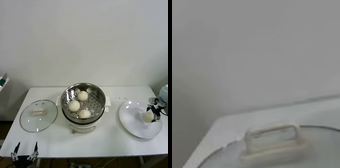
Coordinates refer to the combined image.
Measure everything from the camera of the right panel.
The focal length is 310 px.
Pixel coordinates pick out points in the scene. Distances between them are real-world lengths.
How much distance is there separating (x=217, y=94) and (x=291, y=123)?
1.237 ft

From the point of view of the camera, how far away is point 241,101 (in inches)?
31.73

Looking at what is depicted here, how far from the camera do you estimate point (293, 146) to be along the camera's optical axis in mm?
476

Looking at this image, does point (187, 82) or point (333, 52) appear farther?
point (187, 82)

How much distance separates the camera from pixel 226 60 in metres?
0.788

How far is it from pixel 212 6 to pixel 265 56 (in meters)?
0.175

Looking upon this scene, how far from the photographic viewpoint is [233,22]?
2.508 ft

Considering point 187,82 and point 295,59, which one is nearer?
point 295,59

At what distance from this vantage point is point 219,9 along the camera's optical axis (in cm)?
76.2

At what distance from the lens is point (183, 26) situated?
2.578 feet

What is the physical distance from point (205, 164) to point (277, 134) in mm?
146

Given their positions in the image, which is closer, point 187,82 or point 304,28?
point 304,28

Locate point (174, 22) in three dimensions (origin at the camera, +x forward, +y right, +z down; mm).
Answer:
(787, -203, -150)

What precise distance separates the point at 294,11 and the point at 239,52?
166 mm

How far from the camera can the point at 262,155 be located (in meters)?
0.482

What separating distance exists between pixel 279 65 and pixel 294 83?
0.058 m

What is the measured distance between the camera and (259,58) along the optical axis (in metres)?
0.773

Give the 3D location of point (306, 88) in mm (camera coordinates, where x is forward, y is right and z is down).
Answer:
(772, 128, 11)

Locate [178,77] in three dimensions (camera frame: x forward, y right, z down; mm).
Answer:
(818, -204, -17)

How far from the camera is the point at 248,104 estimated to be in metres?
0.805

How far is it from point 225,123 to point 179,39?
243 millimetres
